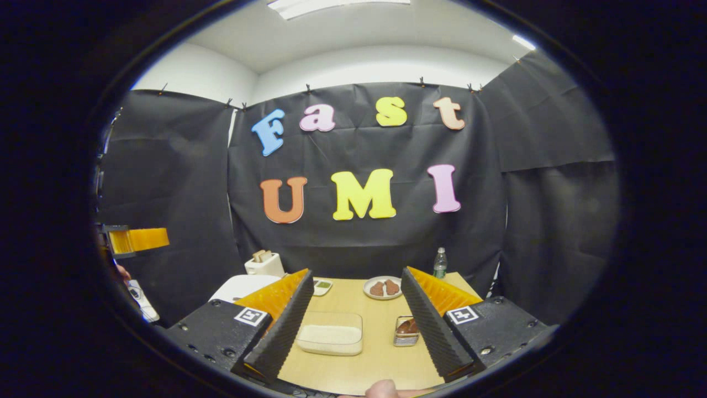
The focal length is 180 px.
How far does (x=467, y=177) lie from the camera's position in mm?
923

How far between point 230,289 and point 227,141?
100.1cm

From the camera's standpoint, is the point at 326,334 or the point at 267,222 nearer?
the point at 326,334

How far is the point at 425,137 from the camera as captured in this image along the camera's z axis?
990mm

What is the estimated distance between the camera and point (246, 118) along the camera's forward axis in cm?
100.7

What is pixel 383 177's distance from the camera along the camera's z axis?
1.015m

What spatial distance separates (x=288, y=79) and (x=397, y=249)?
176.9 cm

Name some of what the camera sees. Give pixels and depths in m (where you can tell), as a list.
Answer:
- tabletop [376, 359]
- rice container [330, 333]: 0.442 m

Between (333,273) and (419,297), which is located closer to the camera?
(419,297)

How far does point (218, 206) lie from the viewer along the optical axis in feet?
2.773

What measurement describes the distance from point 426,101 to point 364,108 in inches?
18.43

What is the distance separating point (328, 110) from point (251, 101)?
2.714 feet

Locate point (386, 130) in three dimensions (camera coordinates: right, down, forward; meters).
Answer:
(0.200, -0.516, 1.023)

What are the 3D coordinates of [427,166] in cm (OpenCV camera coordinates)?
(43.7, -24.3, 97.8)

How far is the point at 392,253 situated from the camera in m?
0.952

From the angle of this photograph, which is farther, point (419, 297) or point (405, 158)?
point (405, 158)

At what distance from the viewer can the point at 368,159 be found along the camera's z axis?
1031mm

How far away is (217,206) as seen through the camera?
33.14 inches
